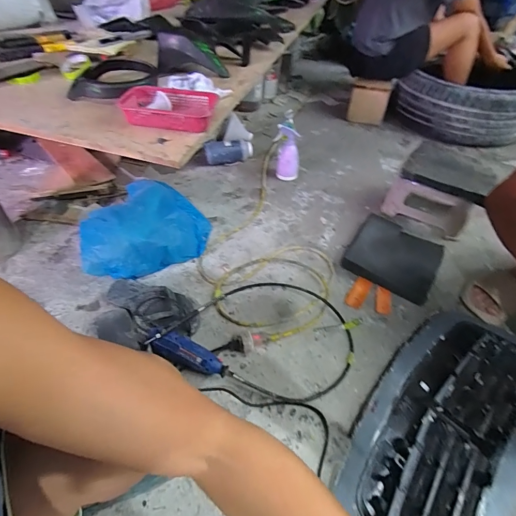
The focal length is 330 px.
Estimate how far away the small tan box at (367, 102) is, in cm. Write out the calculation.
Opposite edges: (374, 80), (365, 125)
True size ≈ 23.6 cm
Size in pixels = √((374 - 365)² + (125 - 80)²) = 46 px
Distance from the camera = focal length · true size / size in pixels = 330 · 23.6 / 46 = 169.3 cm
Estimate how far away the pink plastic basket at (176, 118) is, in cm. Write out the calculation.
Opposite edges: (118, 102), (212, 114)
True size ≈ 23.7 cm
Size in pixels = √((212 - 118)² + (114 - 102)²) = 95 px
Distance from the camera = focal length · true size / size in pixels = 330 · 23.7 / 95 = 82.3 cm
